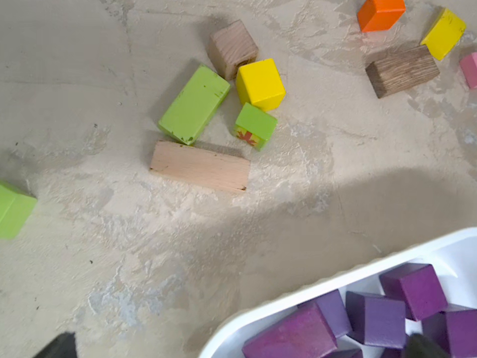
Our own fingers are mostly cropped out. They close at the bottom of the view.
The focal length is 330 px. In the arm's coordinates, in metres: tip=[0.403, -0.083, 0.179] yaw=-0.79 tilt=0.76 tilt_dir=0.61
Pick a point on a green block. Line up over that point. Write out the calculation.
Green block: at (190, 112)
Going straight down, the gripper lands at: (209, 294)
Offset right in the picture ≈ -0.020 m
Offset up in the picture ≈ 0.126 m
Picture right, in the arm's axes = (cos(yaw), sin(yaw)) = (cos(-0.79), sin(-0.79)) = (0.704, -0.710)
Picture up, in the arm's axes = (-sin(yaw), cos(yaw)) = (0.710, 0.704)
Move = offset right × picture right + offset up × picture up = -0.020 × (0.704, -0.710) + 0.126 × (0.710, 0.704) = (0.075, 0.103) m
Goal = tip + move = (0.403, -0.083) + (0.075, 0.103) = (0.478, 0.020) m
Length of the move = √(0.075² + 0.103²) = 0.127 m
Already lined up (within 0.02 m)? 0.127 ≥ 0.02, so no
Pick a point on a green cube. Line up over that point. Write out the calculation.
Green cube: at (256, 125)
Going straight down, the gripper lands at: (209, 294)
Offset right in the picture ≈ 0.030 m
Offset up in the picture ≈ 0.114 m
Picture right, in the arm's axes = (cos(yaw), sin(yaw)) = (cos(-0.79), sin(-0.79)) = (0.704, -0.710)
Picture up, in the arm's axes = (-sin(yaw), cos(yaw)) = (0.710, 0.704)
Move = offset right × picture right + offset up × picture up = 0.030 × (0.704, -0.710) + 0.114 × (0.710, 0.704) = (0.102, 0.059) m
Goal = tip + move = (0.403, -0.083) + (0.102, 0.059) = (0.505, -0.024) m
Length of the move = √(0.102² + 0.059²) = 0.118 m
Already lined up (within 0.02 m)? 0.118 ≥ 0.02, so no
